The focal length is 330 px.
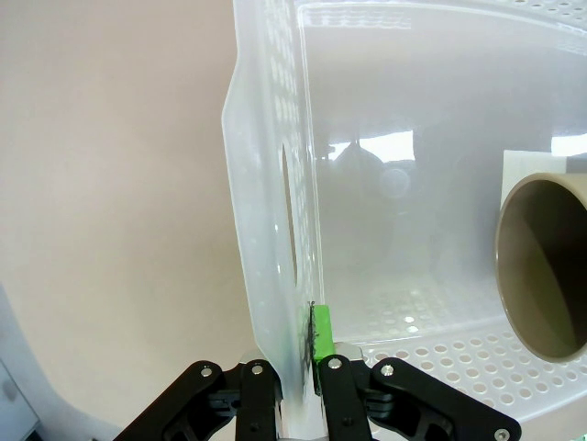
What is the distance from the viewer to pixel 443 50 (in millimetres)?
146

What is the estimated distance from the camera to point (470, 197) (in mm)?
181

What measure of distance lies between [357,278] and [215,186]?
0.352 feet

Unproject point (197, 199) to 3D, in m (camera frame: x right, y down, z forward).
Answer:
(-0.062, -0.017, 0.211)

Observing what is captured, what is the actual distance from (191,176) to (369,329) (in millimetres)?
156

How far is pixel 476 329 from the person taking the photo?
19.4 cm

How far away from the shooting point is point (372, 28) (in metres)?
0.148

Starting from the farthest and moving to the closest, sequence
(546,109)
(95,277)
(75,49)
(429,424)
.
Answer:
(95,277) → (75,49) → (546,109) → (429,424)

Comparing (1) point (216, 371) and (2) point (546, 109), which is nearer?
(1) point (216, 371)

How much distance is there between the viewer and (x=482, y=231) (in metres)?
0.191

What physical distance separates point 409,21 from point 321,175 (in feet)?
0.328

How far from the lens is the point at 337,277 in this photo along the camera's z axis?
21.1 centimetres

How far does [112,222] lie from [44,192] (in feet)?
0.284

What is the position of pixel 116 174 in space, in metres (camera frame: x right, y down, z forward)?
(-0.129, -0.037, 0.216)

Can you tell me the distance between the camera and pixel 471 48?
0.143 metres

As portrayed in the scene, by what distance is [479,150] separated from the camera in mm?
164

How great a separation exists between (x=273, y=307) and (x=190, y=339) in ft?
0.614

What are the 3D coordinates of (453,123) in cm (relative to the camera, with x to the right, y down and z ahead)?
(8.6, -5.5, 15.9)

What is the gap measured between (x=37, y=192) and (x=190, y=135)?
0.579 feet

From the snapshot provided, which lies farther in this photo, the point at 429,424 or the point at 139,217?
the point at 139,217

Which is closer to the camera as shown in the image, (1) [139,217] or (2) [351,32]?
(2) [351,32]

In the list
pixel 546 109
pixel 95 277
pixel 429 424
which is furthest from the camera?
pixel 95 277

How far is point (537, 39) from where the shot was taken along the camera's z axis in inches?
5.37
